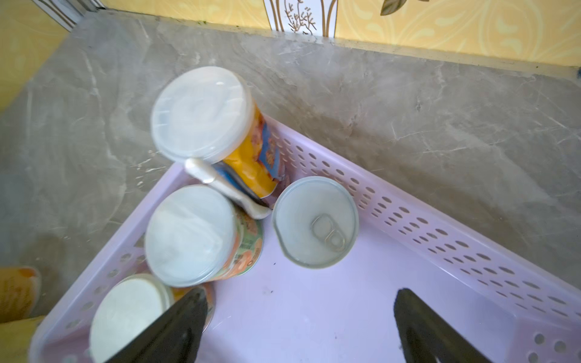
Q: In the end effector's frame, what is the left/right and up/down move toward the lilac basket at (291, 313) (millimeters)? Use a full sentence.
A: Aligning the claw with the lilac basket at (291, 313) in the gripper frame takes 5 millimeters left and 115 millimeters down.
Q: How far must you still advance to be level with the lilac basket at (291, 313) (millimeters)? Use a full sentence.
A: The approach-axis offset between the TCP and the lilac basket at (291, 313) is 67 millimeters.
